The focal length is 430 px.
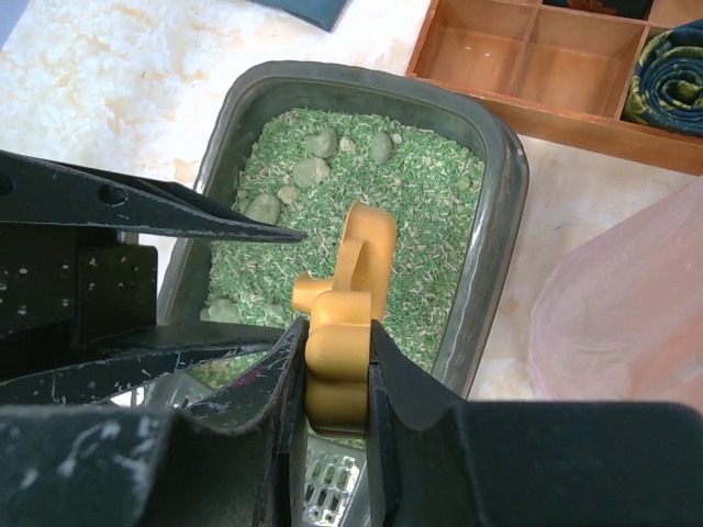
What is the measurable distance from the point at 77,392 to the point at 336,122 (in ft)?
1.056

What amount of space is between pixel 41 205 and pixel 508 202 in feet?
0.846

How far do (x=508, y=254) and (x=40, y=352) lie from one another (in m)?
0.275

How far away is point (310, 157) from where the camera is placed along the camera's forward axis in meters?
0.400

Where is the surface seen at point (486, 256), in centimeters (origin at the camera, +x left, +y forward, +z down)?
(-8.9, 28.5, -0.7)

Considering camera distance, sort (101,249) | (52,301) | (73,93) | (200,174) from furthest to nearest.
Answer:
(73,93) → (200,174) → (101,249) → (52,301)

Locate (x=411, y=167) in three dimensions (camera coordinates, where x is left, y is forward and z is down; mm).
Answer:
(-54, 389, -90)

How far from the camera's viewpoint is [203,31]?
475 millimetres

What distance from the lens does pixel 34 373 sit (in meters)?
0.143

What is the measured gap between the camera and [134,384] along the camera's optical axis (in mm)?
165

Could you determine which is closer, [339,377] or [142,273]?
[339,377]

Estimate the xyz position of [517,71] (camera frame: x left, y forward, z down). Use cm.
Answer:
(-13.6, 35.0, -16.0)

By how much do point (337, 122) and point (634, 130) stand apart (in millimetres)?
244

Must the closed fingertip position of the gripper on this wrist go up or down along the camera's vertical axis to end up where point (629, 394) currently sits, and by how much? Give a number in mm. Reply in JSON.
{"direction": "down", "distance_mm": 45}

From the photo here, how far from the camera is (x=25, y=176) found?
0.435 feet

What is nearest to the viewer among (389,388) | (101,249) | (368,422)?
(389,388)

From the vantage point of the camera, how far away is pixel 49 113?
505mm

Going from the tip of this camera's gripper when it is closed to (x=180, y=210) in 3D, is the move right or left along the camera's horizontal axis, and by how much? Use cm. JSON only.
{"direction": "left", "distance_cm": 6.3}

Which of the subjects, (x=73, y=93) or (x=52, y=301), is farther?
(x=73, y=93)

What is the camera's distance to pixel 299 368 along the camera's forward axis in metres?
0.112

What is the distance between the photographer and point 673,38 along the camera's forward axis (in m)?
0.323

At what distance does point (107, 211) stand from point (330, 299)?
0.090 m

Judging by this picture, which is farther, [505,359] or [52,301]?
[505,359]

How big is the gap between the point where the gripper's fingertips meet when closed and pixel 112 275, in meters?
0.110

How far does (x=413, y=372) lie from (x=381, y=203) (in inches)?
11.47

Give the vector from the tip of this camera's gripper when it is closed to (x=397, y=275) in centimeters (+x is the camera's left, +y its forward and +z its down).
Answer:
(-4.3, 22.0, -1.3)

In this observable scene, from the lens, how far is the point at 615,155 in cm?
36.5
